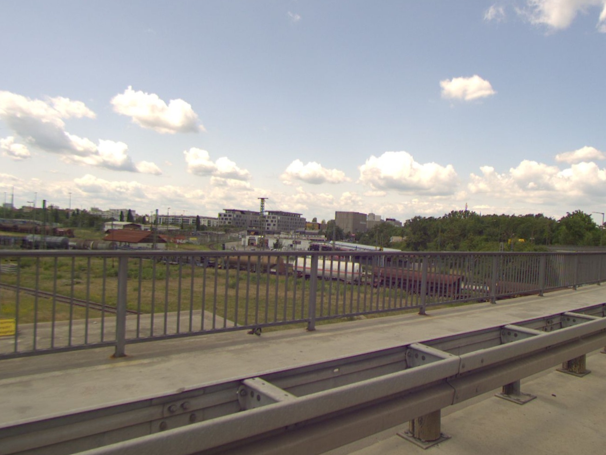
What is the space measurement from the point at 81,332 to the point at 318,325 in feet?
67.6

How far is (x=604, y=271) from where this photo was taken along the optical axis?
44.8 ft

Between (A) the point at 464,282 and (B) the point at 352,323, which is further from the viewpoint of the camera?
(B) the point at 352,323

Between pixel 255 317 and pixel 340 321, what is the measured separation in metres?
8.75

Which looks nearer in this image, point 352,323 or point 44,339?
point 44,339

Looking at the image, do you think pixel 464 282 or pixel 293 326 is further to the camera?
pixel 293 326

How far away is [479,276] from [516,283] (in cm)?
155

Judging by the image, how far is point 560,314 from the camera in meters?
8.03

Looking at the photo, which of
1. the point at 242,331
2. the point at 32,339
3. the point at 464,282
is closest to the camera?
the point at 464,282

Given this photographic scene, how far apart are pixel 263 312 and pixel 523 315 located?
44663 millimetres

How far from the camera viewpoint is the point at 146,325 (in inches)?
1692

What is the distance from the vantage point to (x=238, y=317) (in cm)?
4737

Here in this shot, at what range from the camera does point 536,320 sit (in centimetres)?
733

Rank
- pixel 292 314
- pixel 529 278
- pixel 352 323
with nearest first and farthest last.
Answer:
pixel 529 278
pixel 352 323
pixel 292 314

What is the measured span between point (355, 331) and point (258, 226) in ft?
133

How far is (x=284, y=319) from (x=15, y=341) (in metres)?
22.7

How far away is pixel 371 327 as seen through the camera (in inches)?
1804

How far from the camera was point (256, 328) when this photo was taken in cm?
4356

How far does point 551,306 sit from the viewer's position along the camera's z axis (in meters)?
8.80

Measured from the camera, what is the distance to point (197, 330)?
41.3 metres

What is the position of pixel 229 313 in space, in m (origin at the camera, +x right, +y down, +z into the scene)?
(-7.76, 8.73, 49.45)

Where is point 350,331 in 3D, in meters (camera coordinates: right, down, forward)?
(4.48, 9.38, 43.28)

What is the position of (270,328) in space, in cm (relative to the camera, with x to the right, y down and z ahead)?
(-297, 907, 4354)
